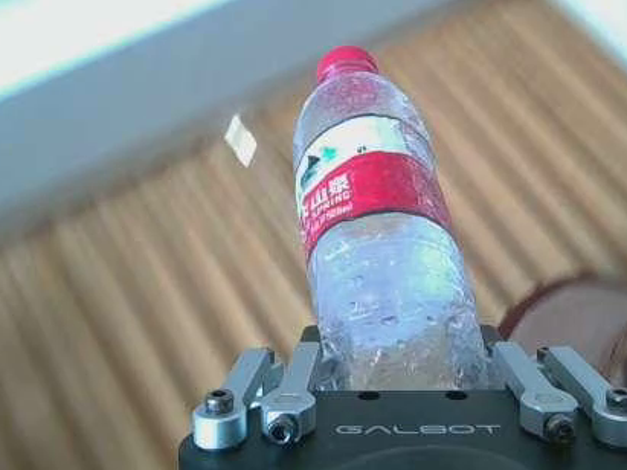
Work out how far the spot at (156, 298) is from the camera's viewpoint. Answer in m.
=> around 1.50m
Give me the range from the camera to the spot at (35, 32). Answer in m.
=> around 1.10m
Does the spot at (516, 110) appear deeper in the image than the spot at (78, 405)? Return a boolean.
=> true
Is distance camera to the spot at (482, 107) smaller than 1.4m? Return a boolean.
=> false
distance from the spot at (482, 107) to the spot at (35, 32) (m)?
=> around 1.21m
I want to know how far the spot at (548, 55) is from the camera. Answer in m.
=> around 1.83m
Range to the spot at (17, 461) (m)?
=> around 1.33m
